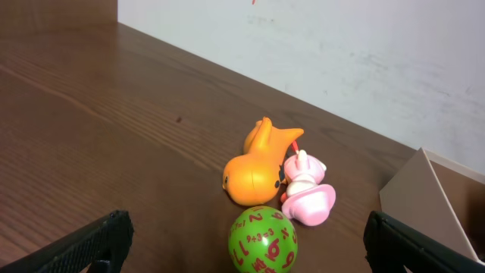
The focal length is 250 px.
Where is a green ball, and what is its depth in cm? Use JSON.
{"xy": [263, 246], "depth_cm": 21.0}
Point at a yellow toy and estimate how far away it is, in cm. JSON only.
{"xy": [251, 182], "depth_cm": 27.3}
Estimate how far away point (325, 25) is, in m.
0.52
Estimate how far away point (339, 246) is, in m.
0.30
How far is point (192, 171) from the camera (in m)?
0.33
